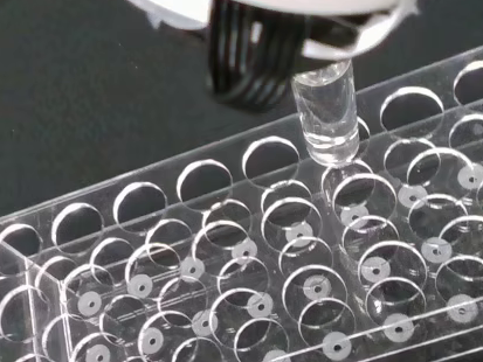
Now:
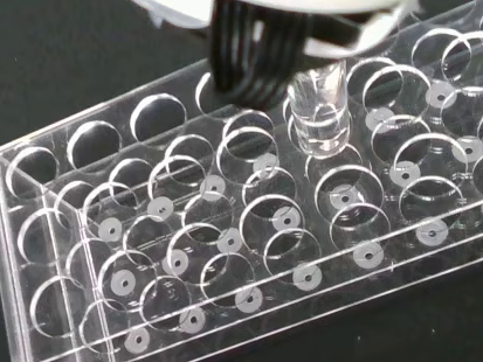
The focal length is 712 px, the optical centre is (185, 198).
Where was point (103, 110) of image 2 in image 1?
[88, 193]
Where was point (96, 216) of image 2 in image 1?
[77, 289]
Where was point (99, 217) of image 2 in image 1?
[80, 290]
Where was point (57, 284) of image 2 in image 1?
[32, 360]
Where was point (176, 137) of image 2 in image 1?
[157, 220]
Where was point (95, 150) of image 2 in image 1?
[81, 223]
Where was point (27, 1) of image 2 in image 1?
[29, 75]
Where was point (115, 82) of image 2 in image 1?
[106, 159]
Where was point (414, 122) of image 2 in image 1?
[387, 220]
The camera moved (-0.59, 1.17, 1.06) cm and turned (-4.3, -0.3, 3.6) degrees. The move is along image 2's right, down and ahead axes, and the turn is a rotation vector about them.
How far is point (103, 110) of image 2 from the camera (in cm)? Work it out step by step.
In image 1: (88, 193)
Lens distortion: small
With the camera's turn undone = (88, 193) rotated by (4.3, 0.3, -3.6) degrees = (90, 146)
Disparity in y = 146 - 110 = 36 px
Pixels from centre = 146 - 198 = -52 px
Depth = (focal length · move down - pixels from centre · move ahead) / disparity = (712 · 1.17 - (-52) · 1.06) / 36 = (833.04 - (-55.12)) / 36 = 888.16 / 36 = 24.7 cm
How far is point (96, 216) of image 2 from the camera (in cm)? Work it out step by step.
In image 1: (77, 289)
Lens distortion: small
With the camera's turn undone = (77, 289) rotated by (4.3, 0.3, -3.6) degrees = (86, 242)
Disparity in y = 242 - 216 = 26 px
Pixels from centre = 242 - 198 = 44 px
Depth = (focal length · move down - pixels from centre · move ahead) / disparity = (712 · 1.17 - 44 · 1.06) / 26 = (833.04 - 46.64) / 26 = 786.4 / 26 = 30.2 cm
